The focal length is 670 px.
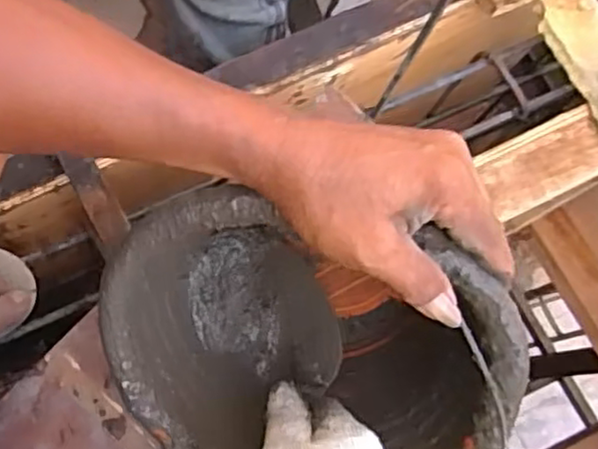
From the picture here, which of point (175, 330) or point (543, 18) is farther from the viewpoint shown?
point (543, 18)

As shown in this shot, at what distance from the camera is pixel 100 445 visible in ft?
1.761

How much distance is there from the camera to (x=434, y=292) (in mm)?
368

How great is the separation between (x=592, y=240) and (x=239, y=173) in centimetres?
90.2

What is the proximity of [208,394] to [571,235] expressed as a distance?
792 mm

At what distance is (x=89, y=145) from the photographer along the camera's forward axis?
1.034 ft

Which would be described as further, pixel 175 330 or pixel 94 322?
pixel 94 322

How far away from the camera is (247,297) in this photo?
0.528 meters

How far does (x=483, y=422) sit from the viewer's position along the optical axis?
0.427m

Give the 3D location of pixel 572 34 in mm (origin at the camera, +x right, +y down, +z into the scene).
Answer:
(274, -194, 794)

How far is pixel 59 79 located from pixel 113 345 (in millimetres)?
206

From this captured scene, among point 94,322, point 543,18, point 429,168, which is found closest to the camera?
point 429,168

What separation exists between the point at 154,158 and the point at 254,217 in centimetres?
7.8

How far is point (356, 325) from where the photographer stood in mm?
589

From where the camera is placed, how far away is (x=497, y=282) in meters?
0.380

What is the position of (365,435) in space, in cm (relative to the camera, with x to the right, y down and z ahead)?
(3.7, 12.6, 40.7)

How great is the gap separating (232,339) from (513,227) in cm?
72.3

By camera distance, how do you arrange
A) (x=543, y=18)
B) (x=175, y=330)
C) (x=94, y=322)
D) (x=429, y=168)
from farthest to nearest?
(x=543, y=18), (x=94, y=322), (x=175, y=330), (x=429, y=168)

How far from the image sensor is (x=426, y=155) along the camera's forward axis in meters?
0.350

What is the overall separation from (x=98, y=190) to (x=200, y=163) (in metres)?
0.322

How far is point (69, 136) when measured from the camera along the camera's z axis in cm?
30.7

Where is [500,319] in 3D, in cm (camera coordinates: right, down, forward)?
(10.4, 5.2, 38.6)
